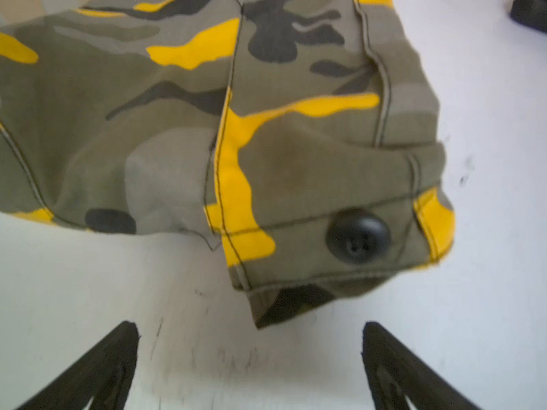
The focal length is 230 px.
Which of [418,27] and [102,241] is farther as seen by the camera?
[418,27]

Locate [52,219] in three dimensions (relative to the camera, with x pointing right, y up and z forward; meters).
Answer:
(-0.115, -0.007, 0.107)

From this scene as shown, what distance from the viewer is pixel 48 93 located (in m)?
0.118

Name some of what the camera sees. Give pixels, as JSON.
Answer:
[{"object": "trousers", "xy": [314, 198]}]

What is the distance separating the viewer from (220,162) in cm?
10.0

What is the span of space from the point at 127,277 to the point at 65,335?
0.145 feet

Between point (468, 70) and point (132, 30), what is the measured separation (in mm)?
266

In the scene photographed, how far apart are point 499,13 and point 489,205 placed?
0.603 ft

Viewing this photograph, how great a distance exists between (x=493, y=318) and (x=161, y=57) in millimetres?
253

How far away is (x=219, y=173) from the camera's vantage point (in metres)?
0.097

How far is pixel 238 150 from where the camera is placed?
0.102 metres

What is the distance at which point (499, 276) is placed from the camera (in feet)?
0.490

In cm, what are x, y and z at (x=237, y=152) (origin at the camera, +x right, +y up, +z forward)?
(-1.7, 2.2, 10.2)

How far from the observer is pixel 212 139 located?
10.8cm

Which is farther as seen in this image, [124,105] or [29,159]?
[124,105]

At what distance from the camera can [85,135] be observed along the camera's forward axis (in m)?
0.114

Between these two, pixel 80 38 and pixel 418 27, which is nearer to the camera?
pixel 80 38

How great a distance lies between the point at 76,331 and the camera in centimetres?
12.4
